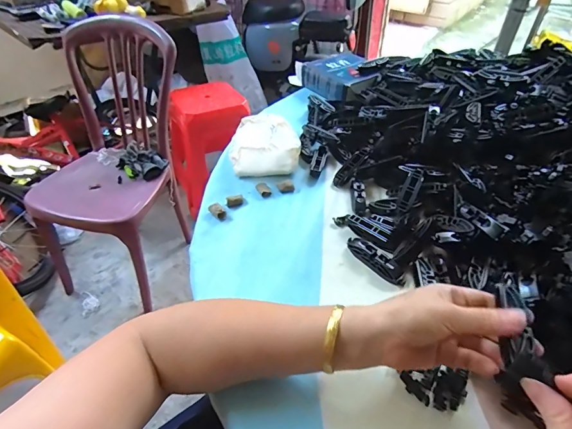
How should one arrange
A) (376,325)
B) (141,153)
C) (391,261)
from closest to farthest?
(376,325)
(391,261)
(141,153)

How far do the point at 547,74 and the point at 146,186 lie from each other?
1115 mm

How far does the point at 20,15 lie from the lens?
152.5 centimetres

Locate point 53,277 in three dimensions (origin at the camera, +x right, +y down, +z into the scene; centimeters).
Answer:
(-98.8, 26.6, 153.6)

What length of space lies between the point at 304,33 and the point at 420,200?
2.115 m

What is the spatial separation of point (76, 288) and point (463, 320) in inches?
62.13

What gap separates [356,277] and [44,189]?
1172 millimetres

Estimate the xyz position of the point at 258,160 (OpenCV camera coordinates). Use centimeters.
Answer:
(-4.2, -8.2, 54.8)

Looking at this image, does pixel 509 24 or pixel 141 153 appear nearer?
pixel 141 153

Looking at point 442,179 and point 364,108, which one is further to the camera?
point 364,108

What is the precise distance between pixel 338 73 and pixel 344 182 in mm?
335

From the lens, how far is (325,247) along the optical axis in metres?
0.452

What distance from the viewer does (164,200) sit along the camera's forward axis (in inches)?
62.73

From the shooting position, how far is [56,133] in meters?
1.765

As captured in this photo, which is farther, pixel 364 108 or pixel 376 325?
pixel 364 108

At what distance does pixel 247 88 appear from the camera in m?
2.339

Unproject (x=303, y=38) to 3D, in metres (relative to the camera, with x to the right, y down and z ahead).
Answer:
(0.108, -1.114, 2.288)

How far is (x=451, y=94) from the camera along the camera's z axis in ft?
1.996

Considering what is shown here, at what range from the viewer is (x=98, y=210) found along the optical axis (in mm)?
1194

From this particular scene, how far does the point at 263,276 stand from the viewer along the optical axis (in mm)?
416

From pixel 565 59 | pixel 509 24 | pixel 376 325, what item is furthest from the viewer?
pixel 509 24

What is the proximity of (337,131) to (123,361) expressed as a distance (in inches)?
19.28

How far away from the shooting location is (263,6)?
2385 mm
